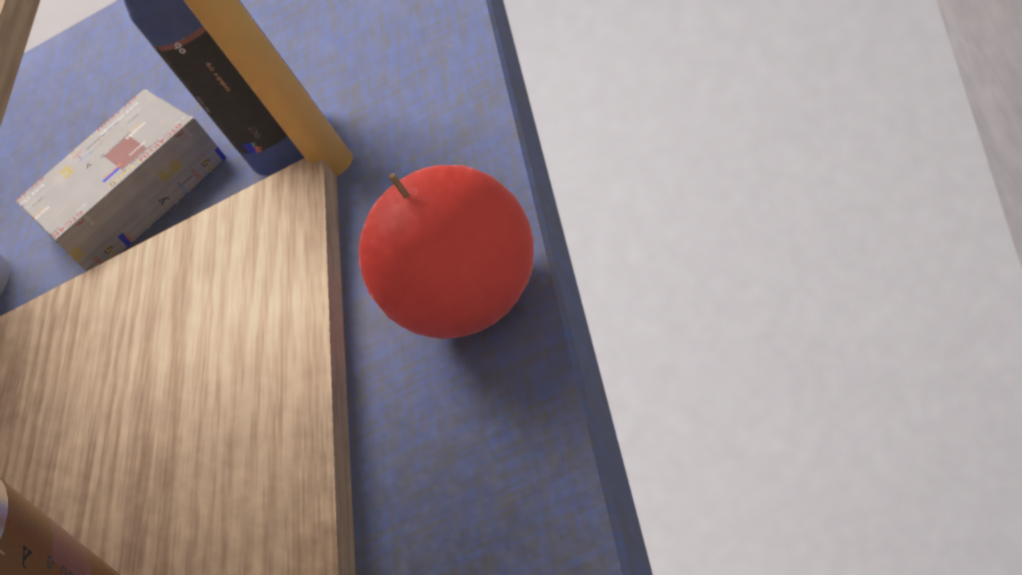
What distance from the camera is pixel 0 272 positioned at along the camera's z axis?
69.2 centimetres

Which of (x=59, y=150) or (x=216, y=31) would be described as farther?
(x=59, y=150)

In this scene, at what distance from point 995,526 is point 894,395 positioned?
0.215m

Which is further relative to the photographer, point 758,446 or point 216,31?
point 758,446

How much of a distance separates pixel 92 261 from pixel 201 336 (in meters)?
0.130

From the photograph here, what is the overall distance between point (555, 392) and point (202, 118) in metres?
0.355

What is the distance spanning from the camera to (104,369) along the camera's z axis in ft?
1.863

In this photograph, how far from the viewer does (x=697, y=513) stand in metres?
1.532

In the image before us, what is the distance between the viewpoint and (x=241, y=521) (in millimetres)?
458

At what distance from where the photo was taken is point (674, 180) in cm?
196.7

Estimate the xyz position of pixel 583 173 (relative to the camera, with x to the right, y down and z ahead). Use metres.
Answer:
(0.116, -0.183, 2.084)

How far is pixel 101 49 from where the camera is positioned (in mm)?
858

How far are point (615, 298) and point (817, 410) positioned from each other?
1.284 ft

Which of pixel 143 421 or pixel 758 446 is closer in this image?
pixel 143 421

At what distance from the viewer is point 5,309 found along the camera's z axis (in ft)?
2.213

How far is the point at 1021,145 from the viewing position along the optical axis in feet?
3.110

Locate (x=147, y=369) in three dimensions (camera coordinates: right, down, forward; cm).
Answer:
(-15.5, 3.5, 55.2)
